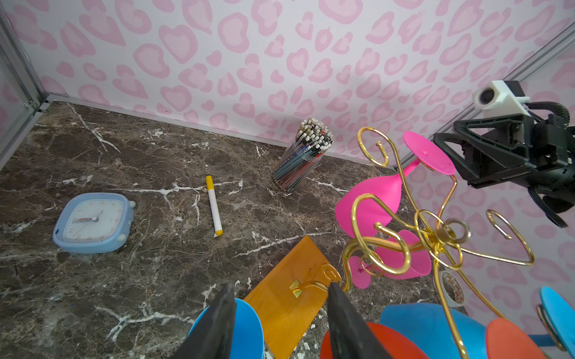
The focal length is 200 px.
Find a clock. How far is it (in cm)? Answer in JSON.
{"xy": [96, 217], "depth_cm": 33.4}
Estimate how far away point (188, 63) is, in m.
0.47
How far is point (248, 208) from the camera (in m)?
0.50
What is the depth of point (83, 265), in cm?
32.8
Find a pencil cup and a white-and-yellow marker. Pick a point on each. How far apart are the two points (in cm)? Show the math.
Pencil cup: at (312, 141), depth ≈ 43.9 cm
White-and-yellow marker: at (208, 178), depth ≈ 48.4 cm
Gap across the image ≈ 25.4 cm
Depth gap = 48.4 − 43.9 = 4.5 cm
Straight-line distance = √(gap across the image² + depth gap²) = √(25.4² + 4.5²) = 25.8 cm
